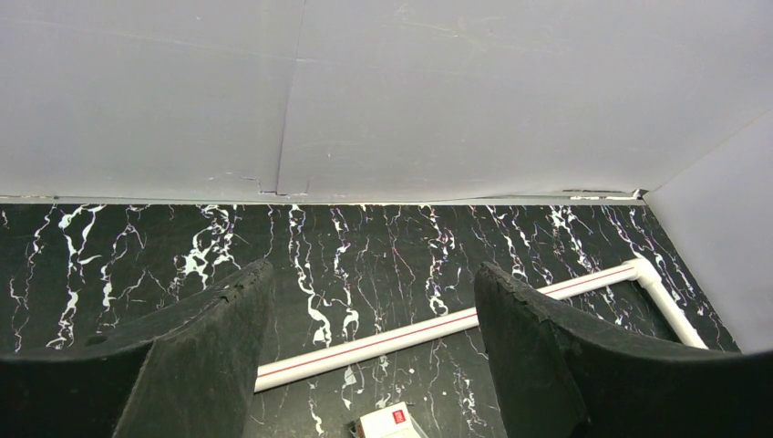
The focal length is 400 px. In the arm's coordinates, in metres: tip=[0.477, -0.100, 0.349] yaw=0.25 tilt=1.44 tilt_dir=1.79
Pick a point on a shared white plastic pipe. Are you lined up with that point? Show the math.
Shared white plastic pipe: at (277, 373)
Going straight down, the gripper lands at: (288, 400)
Error right in the image ≈ -0.017 m
Error up in the image ≈ 0.024 m
Image right, in the arm's axes = (cos(yaw), sin(yaw)) = (cos(0.25), sin(0.25)) = (0.969, 0.247)
Image up, in the arm's axes = (-sin(yaw), cos(yaw)) = (-0.247, 0.969)
Move = error right × image right + error up × image up = -0.017 × (0.969, 0.247) + 0.024 × (-0.247, 0.969) = (-0.022, 0.019) m
Goal = tip + move = (0.477, -0.100) + (-0.022, 0.019) = (0.455, -0.081) m
Distance to move = √((-0.022)² + 0.019²) = 0.029 m
Lined up (within 0.02 m)? 0.029 ≥ 0.02, so no
